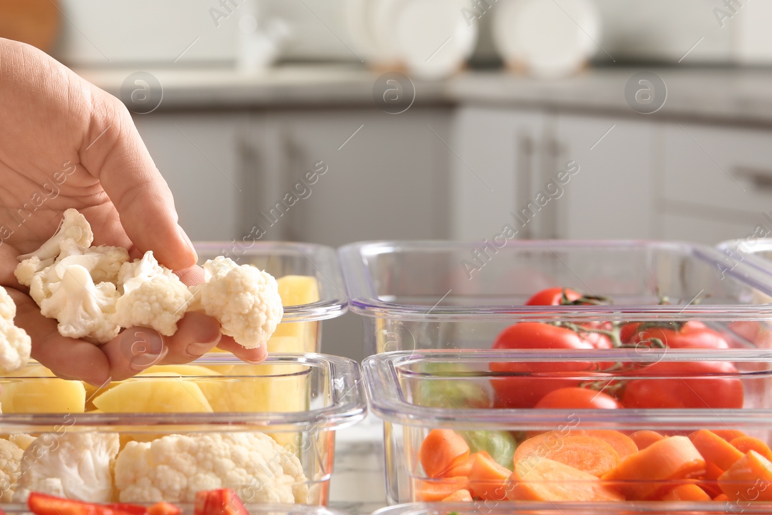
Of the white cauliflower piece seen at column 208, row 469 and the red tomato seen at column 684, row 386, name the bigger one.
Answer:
the white cauliflower piece
